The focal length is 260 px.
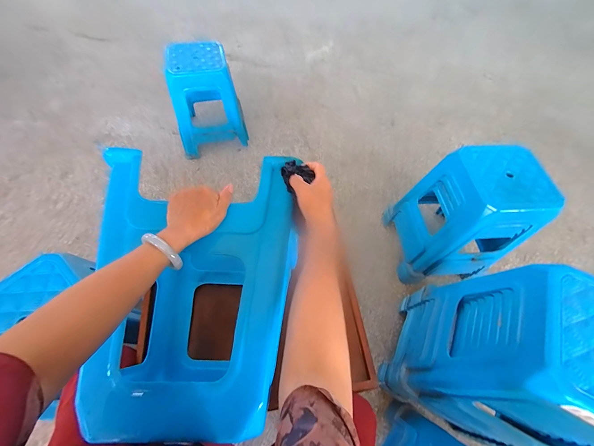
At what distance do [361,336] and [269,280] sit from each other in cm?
36.9

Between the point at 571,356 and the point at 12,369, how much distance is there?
77.6 cm

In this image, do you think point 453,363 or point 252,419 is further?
point 453,363

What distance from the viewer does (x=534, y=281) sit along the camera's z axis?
54.3cm

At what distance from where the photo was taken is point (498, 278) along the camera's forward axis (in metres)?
0.653

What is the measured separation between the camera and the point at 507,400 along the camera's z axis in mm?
513

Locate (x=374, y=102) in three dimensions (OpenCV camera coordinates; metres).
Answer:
(0.592, -0.925, 1.960)

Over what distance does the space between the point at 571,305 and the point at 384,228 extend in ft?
2.779

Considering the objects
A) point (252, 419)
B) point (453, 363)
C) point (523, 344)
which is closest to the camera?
point (252, 419)

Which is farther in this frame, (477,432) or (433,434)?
(477,432)

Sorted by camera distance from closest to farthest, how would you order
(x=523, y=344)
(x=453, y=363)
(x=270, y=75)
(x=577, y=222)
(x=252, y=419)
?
(x=252, y=419) → (x=523, y=344) → (x=453, y=363) → (x=577, y=222) → (x=270, y=75)

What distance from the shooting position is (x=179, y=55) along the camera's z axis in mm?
1255

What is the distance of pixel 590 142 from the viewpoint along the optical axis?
1706 millimetres

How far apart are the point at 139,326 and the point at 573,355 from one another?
91.2 centimetres

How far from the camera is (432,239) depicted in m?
0.975

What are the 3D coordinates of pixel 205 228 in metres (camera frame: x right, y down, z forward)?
(-0.145, 0.009, 0.403)

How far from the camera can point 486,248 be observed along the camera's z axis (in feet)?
3.291

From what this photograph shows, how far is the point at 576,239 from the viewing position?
139.8 cm

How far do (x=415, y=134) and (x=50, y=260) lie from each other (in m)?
1.974

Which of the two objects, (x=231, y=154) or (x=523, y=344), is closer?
(x=523, y=344)

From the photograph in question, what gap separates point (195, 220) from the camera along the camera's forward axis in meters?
0.395

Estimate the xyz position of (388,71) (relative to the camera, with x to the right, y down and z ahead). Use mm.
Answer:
(795, -1312, 2220)

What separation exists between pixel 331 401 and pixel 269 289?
197mm
